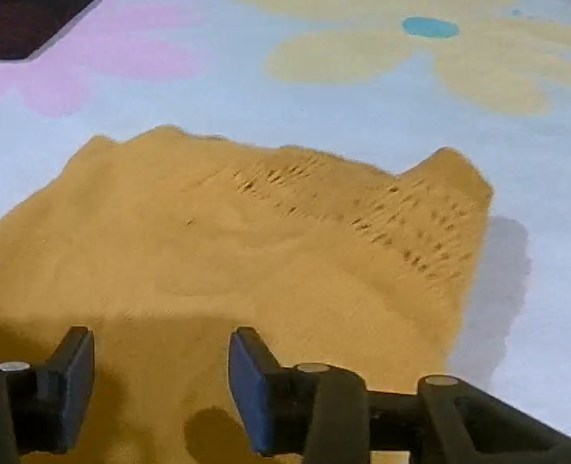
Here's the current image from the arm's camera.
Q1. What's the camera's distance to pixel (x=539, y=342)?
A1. 227 mm.

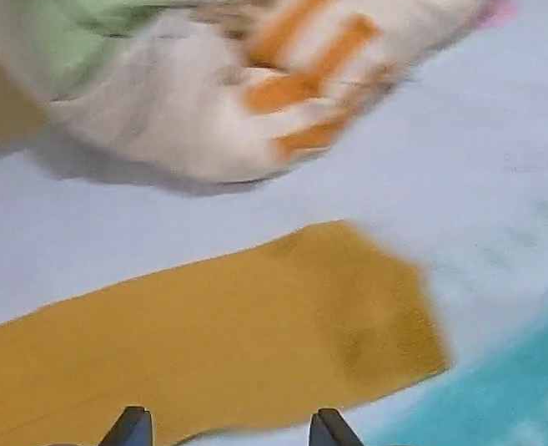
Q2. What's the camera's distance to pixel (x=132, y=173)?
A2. 339 mm.

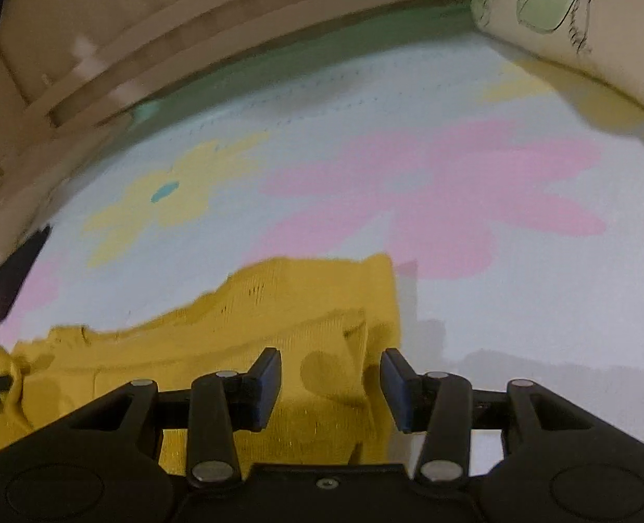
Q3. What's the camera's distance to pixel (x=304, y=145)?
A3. 426 mm.

